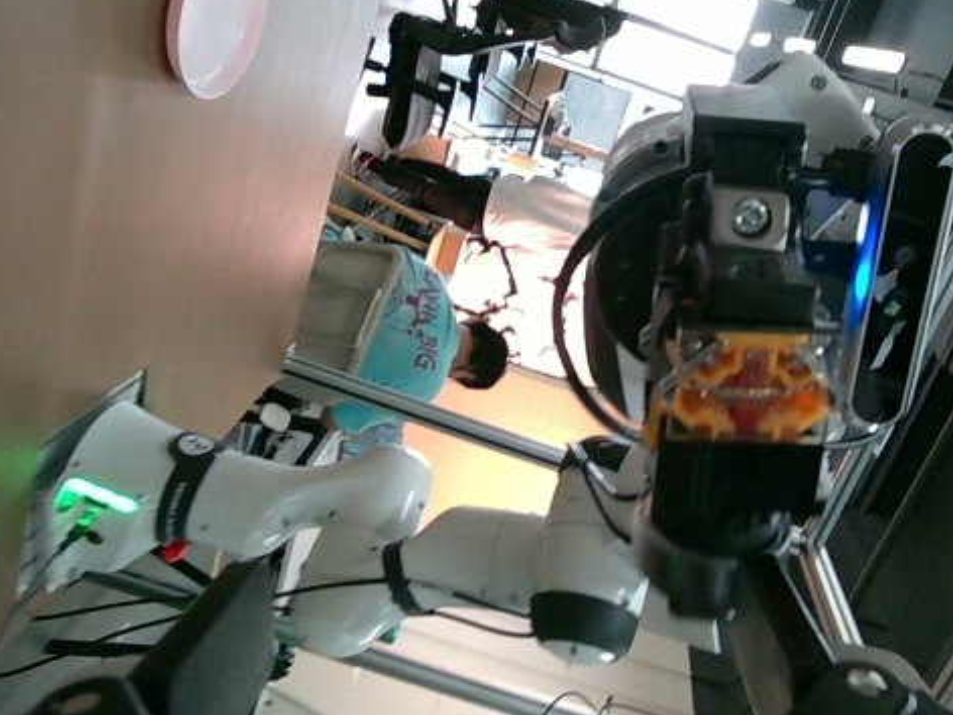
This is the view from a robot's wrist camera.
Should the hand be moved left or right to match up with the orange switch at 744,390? right
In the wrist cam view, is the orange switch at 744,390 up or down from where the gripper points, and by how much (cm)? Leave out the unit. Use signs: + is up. 4.5
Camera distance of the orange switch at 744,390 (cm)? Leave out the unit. 13.3
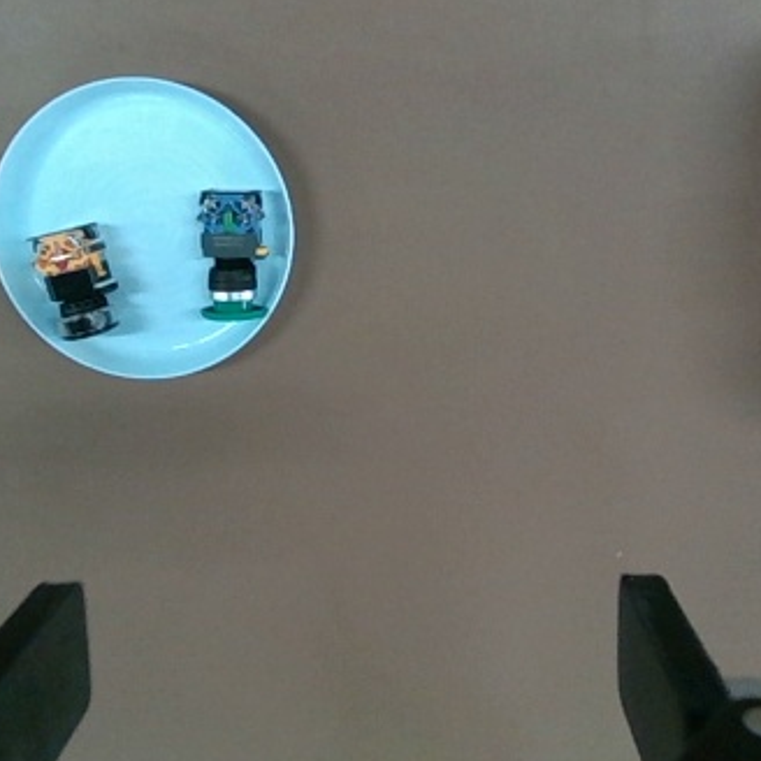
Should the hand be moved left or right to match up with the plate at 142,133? left
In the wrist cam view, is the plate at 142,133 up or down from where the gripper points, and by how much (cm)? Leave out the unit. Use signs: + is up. 10.3
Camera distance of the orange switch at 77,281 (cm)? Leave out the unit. 53.7
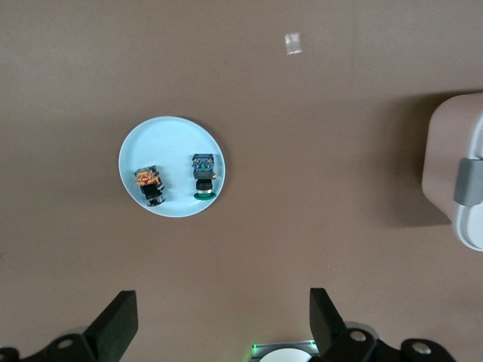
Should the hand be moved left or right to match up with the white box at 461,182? right
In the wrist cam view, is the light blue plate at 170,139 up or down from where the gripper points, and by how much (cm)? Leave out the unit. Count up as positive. 10.9
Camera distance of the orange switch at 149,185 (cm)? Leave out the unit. 51.0
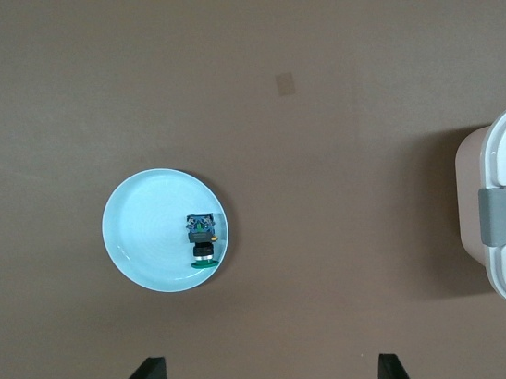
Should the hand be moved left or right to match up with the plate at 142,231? left
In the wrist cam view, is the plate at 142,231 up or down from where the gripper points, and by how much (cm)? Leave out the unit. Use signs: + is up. 2.1
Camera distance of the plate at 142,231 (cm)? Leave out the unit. 53.8
